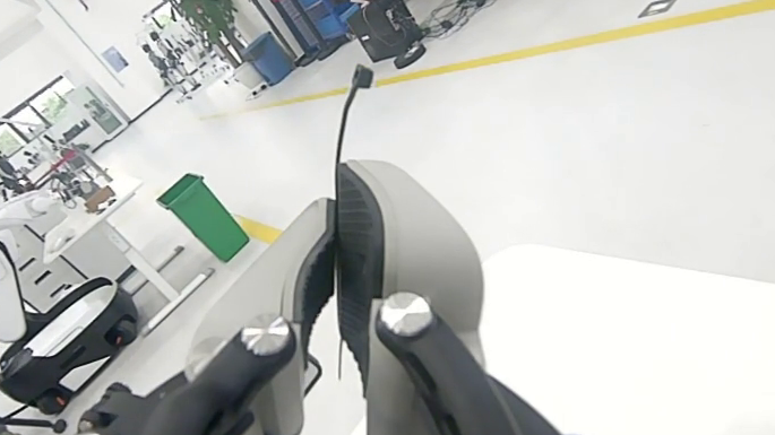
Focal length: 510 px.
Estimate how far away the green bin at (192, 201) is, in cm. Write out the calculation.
Physical span ≈ 48.2 cm
Edges: (174, 184), (239, 249)
Apparent span = √((239 − 174)² + (249 − 184)²) = 92 px
Distance = focal length × physical span ÷ apparent span = 510 × 48.2 ÷ 92 = 267.2 cm
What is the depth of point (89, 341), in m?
2.537
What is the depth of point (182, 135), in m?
5.783
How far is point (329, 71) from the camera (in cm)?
463.9
